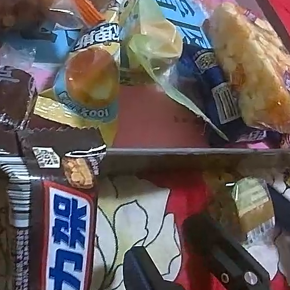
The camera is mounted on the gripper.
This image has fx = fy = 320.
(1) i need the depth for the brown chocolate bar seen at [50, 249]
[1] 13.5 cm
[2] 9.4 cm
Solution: 2
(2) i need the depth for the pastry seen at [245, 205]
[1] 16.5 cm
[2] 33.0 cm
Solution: 1
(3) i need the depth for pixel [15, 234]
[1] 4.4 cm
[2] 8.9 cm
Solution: 2
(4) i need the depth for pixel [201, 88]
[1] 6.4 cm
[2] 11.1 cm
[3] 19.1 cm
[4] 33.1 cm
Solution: 3
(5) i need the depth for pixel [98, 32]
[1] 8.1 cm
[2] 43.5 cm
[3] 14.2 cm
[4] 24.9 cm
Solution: 3
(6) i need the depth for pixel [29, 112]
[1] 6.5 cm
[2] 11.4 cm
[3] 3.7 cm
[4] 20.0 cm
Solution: 2
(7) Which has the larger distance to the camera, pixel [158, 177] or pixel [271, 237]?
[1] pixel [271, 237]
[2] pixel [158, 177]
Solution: 1
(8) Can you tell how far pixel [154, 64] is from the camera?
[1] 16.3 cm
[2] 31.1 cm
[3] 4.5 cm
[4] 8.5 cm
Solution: 1
